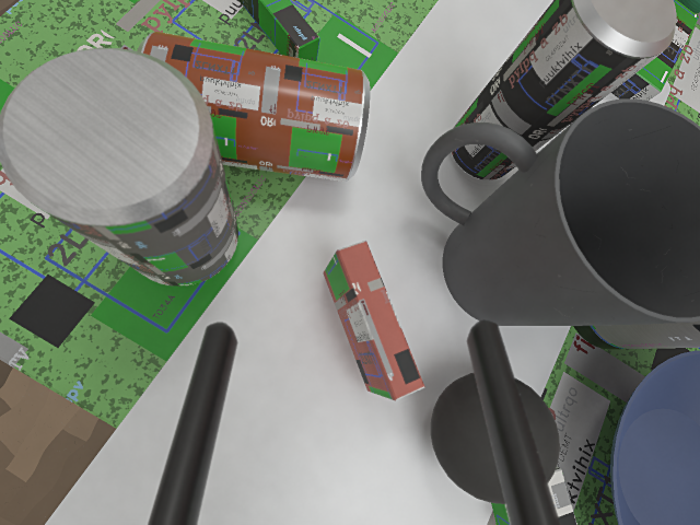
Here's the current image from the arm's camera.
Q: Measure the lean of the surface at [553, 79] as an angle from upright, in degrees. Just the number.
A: 0
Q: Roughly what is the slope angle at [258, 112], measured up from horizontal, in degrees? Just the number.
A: 33
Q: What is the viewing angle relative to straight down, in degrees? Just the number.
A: 17
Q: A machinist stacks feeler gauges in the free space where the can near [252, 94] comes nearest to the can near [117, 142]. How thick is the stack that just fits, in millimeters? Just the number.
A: 5
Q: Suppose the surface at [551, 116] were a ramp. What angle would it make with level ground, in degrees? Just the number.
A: 90
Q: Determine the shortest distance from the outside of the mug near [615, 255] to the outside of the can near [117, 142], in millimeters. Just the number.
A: 106
